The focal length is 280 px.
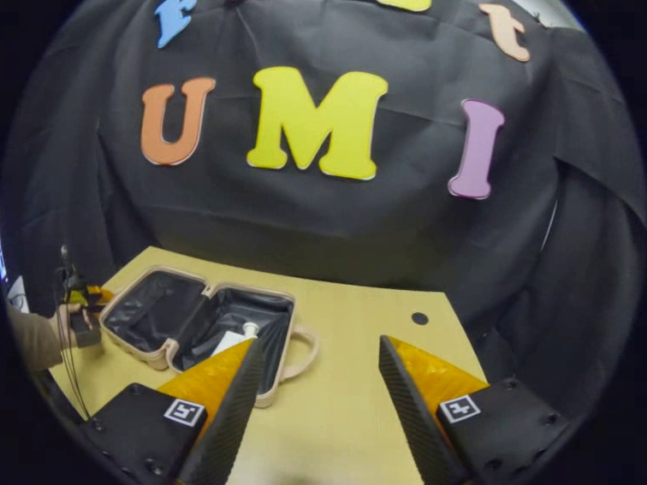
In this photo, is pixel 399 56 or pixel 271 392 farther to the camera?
pixel 399 56

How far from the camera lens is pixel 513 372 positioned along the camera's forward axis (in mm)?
889

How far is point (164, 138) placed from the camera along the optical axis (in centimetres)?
81.2

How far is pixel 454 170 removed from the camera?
0.74 metres

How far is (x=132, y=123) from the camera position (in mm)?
789

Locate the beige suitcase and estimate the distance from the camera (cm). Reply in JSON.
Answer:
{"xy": [142, 355], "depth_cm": 46.4}

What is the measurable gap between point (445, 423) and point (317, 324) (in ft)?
2.30

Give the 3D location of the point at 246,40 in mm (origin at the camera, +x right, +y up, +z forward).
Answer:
(-237, 731, 646)

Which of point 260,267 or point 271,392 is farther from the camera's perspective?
point 260,267

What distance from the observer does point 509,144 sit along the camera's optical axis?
69.7 cm

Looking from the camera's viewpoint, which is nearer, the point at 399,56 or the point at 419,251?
the point at 399,56

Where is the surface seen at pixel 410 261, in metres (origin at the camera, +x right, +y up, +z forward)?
(0.286, -0.067, 0.891)

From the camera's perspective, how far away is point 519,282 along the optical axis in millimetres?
933

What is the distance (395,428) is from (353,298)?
0.50 metres

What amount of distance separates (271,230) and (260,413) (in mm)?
611

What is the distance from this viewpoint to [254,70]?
0.69 meters

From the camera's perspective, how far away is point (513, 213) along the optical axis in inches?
32.04

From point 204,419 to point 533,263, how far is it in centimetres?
122.4

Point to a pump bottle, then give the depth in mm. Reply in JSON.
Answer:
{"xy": [248, 331], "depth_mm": 634}
